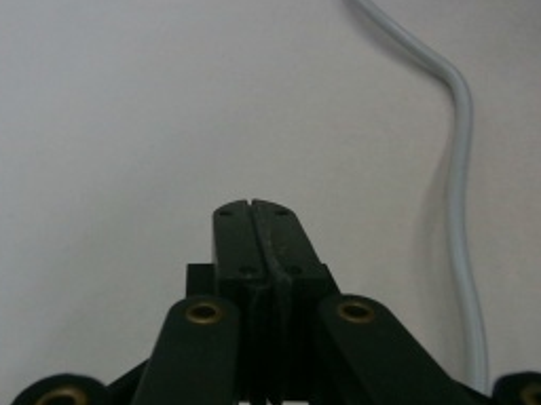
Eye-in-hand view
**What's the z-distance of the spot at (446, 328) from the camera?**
It's 18.5 cm away.

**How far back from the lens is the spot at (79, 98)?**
24.2 cm, roughly.

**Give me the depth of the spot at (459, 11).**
I'd estimate 29.4 cm.

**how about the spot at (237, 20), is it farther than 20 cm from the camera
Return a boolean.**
True

